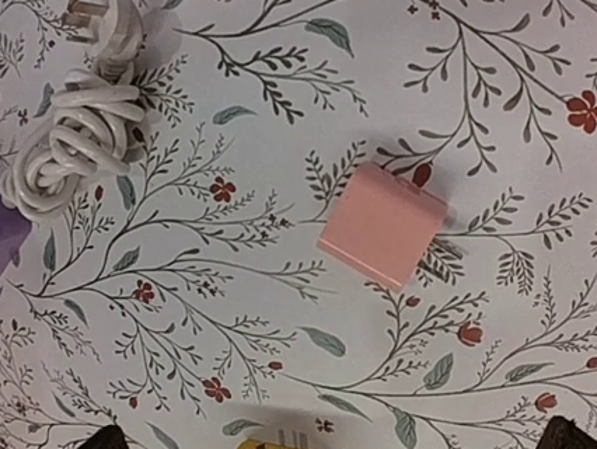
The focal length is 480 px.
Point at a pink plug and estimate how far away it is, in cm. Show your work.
Pixel: (380, 229)
Edges: (358, 270), (407, 182)
Size in pixels = √((407 − 358)² + (270 − 182)²) = 101 px
Actual size ≈ 4.2 cm
Depth = focal length × actual size / size in pixels = 480 × 4.2 / 101 = 20.0 cm
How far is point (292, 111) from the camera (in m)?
0.225
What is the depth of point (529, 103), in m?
0.192
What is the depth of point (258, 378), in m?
0.260
